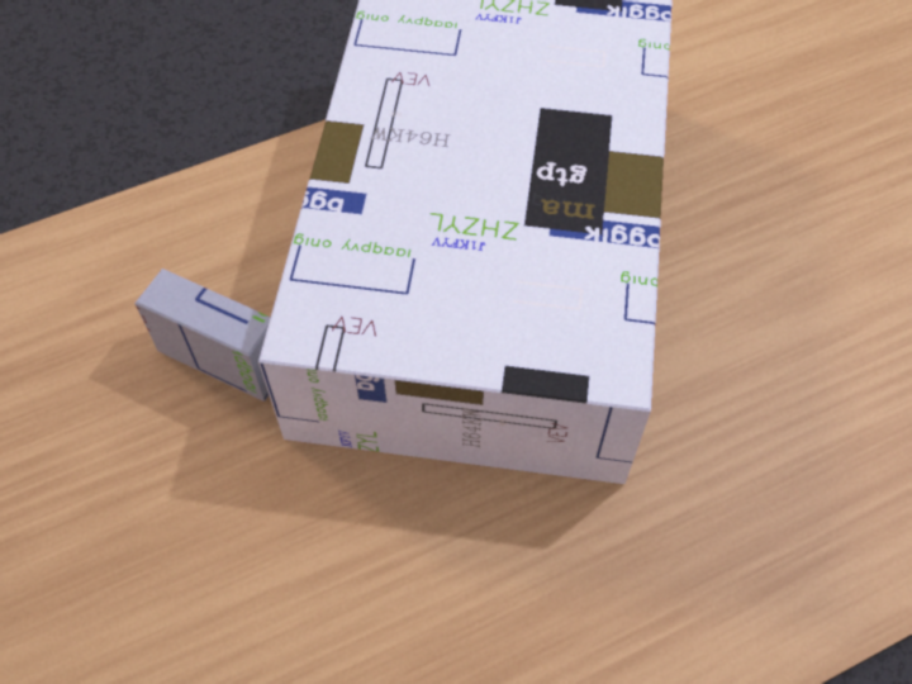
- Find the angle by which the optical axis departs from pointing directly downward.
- About 31°
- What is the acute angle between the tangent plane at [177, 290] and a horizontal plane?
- About 0°
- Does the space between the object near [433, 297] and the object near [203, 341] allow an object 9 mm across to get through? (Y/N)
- N
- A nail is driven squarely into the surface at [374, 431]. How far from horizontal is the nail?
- About 0°
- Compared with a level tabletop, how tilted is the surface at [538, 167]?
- About 0°
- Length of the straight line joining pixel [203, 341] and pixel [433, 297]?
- About 93 mm
